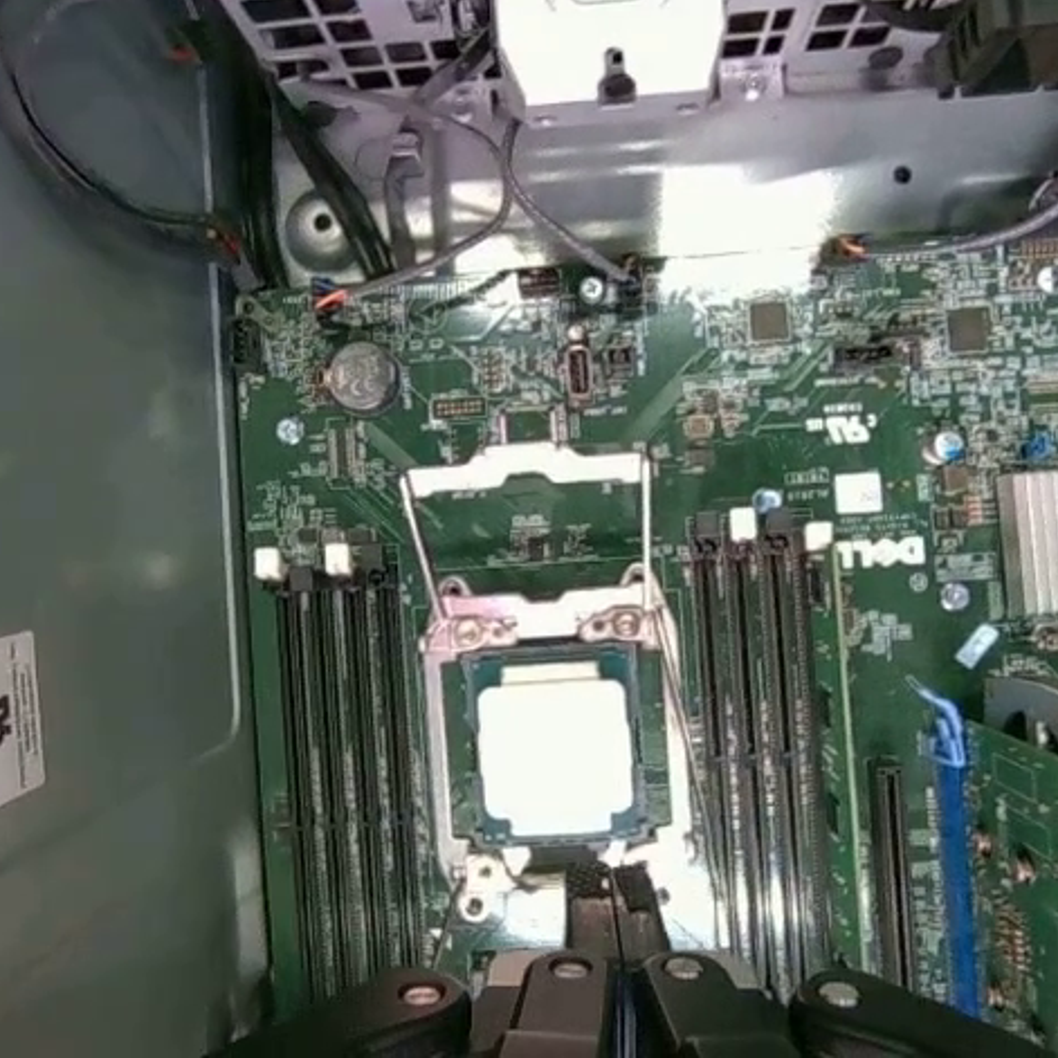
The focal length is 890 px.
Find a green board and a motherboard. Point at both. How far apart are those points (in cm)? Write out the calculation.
Green board: pixel (791, 385), depth ≈ 26.4 cm
Motherboard: pixel (816, 591), depth ≈ 25.1 cm
Gap across the image ≈ 6.1 cm
Depth gap = 26.4 − 25.1 = 1.3 cm
Straight-line distance = √(gap across the image² + depth gap²) = √(6.1² + 1.3²) = 6.2 cm
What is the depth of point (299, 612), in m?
0.264
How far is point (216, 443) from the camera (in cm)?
26.1
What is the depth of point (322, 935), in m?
0.263
